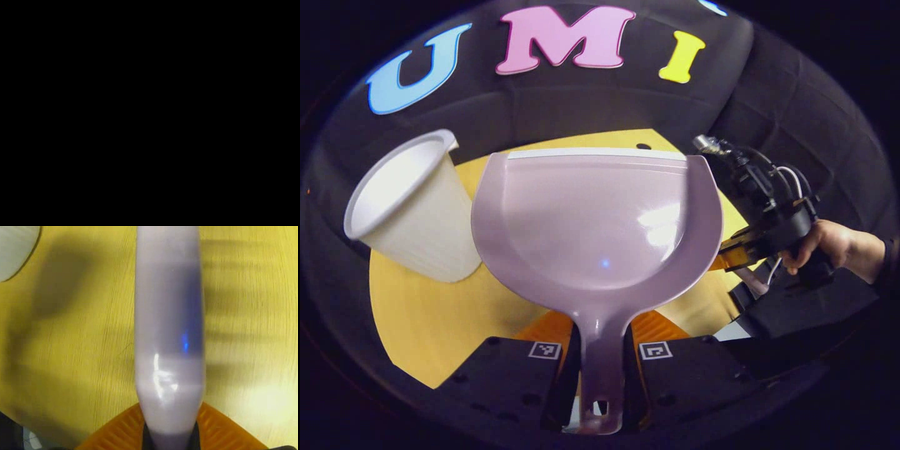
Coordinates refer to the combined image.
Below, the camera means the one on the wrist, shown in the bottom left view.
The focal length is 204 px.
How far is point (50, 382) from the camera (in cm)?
24.4
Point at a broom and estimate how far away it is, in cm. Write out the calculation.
Location: (168, 305)
Opposite edges: (135, 374), (204, 373)
Span in pixels = sqrt((204 - 135)^2 + (374 - 373)^2) = 69 px
True span ≈ 3.4 cm
Depth = focal length * true span / span in pixels = 204 * 3.4 / 69 = 10.1 cm
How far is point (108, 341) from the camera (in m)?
0.232
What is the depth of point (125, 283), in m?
0.236
